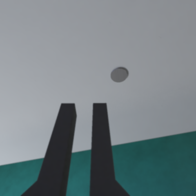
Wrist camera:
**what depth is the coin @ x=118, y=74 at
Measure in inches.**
~7.7 inches

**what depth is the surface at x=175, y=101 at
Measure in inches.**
~8.9 inches

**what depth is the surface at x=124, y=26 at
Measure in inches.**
~6.2 inches

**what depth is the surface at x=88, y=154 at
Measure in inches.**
~28.8 inches

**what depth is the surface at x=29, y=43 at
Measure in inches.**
~6.9 inches

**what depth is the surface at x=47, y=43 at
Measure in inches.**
~6.9 inches

